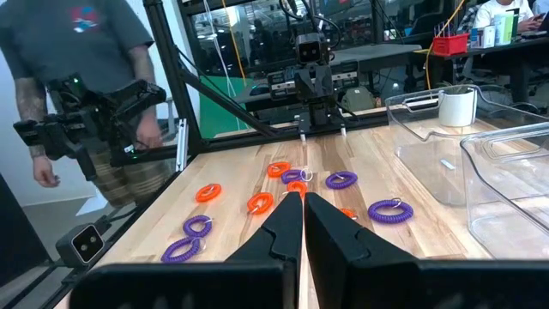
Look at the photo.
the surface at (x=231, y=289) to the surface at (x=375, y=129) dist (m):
0.74
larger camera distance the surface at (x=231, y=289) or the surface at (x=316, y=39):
surface at (x=316, y=39)
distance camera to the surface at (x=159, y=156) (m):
0.78
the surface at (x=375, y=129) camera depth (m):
0.72
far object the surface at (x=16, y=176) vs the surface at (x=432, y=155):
surface at (x=16, y=176)
